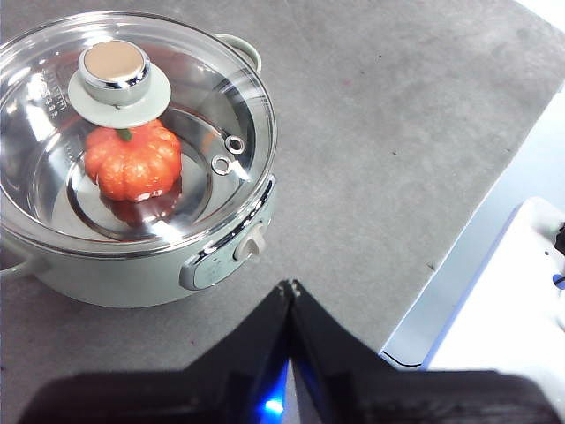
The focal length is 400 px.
Report the depth value at the orange pumpkin seen at <133, 161>. (in centimeters)
About 33.4 cm.
Determine whether the pot seen at <133, 256> or the surface at <196, 61> is closer to the camera.
The pot seen at <133, 256>.
what depth is the surface at <446, 30> at
(in centimeters)
About 68.8 cm.
Could you estimate how far the surface at <479, 73> is from the camera? (in centimeters)
About 64.7 cm.
The orange pumpkin seen at <133, 161> to the pot seen at <133, 256>, how far? (in centimeters)
About 9.4 cm.
For this image, is the surface at <20, 270> less than 20 cm away from the camera?
No.
What's the depth of the surface at <138, 241> in this frame? (in centimeters)
About 28.5 cm.
